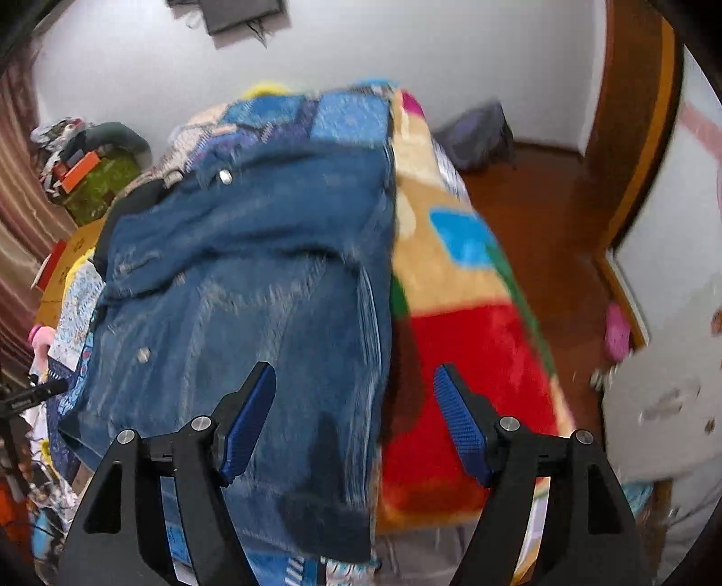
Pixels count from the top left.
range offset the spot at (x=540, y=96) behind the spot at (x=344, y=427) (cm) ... 90.0
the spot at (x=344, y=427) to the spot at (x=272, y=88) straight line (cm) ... 160.2
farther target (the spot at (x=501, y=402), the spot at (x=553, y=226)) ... spot at (x=553, y=226)
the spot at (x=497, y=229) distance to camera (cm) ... 103.1
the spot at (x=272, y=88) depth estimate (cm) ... 112.7
